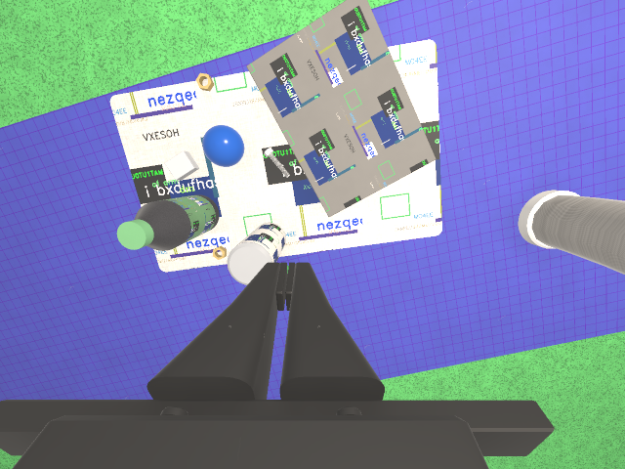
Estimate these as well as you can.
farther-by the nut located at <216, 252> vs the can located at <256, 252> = 13.8 cm
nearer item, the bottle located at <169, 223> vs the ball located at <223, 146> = the bottle
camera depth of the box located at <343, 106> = 31.9 cm
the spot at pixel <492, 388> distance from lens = 121.2 cm
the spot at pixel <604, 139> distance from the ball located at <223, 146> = 55.3 cm
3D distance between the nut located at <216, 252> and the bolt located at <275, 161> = 18.1 cm
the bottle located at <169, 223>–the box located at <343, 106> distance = 25.4 cm
